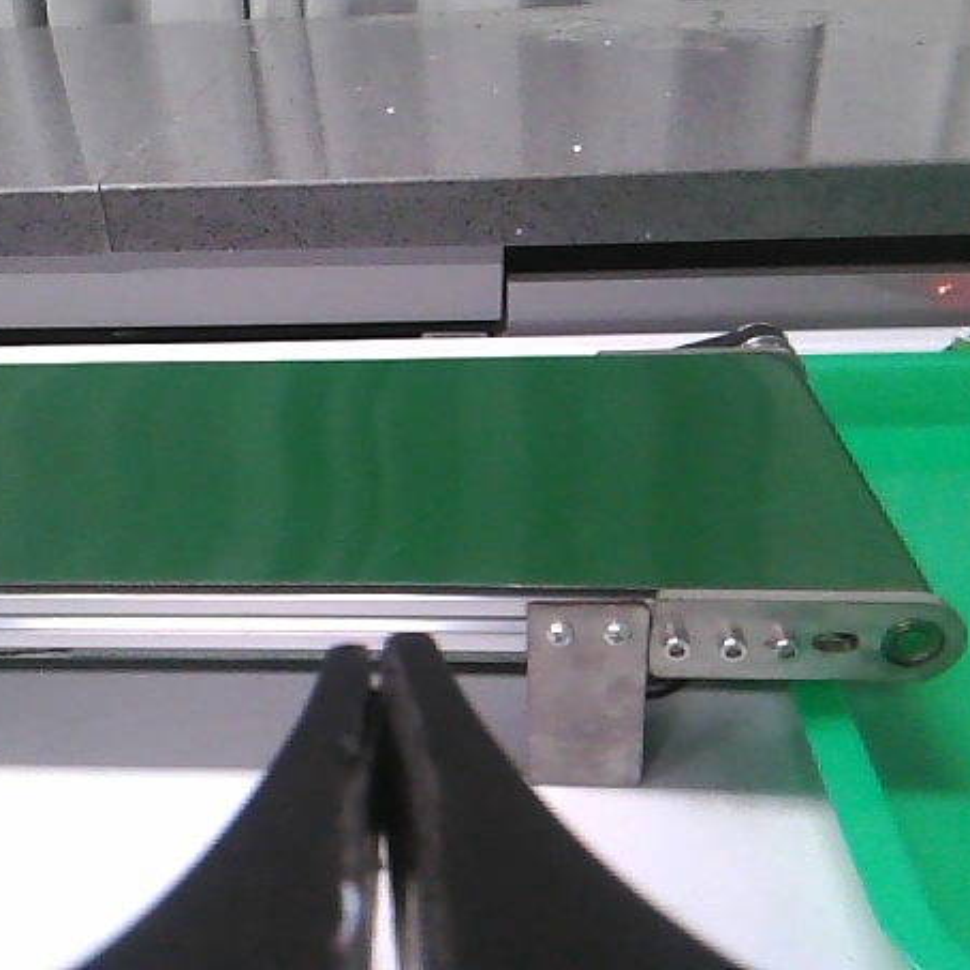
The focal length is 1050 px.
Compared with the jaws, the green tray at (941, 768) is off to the right.
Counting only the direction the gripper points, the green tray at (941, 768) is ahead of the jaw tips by 163 millimetres.
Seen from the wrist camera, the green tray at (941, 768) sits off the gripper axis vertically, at 133 millimetres down.
